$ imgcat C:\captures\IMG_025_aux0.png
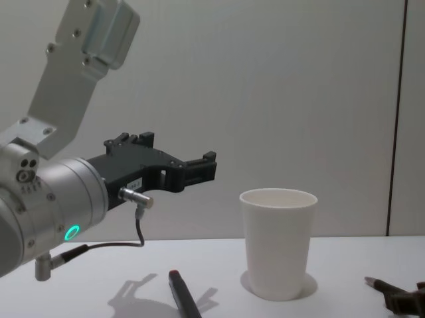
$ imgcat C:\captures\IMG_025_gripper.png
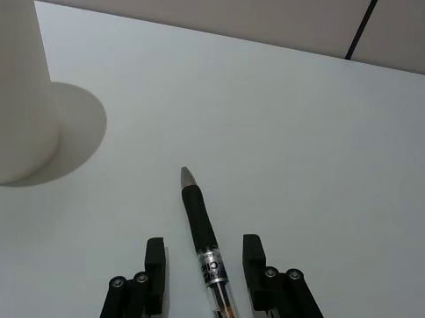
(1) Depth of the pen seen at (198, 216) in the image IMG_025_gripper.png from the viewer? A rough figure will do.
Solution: 205 mm
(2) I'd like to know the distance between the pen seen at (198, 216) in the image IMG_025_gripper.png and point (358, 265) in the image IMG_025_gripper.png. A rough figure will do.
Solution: 108 mm
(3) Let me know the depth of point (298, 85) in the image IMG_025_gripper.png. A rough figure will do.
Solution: 304 mm
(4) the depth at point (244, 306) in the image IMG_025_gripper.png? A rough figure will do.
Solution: 200 mm
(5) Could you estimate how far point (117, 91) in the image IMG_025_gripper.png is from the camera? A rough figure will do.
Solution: 279 mm
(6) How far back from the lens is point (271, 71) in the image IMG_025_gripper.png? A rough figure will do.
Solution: 307 mm
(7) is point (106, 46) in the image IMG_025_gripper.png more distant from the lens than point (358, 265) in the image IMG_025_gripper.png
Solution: yes
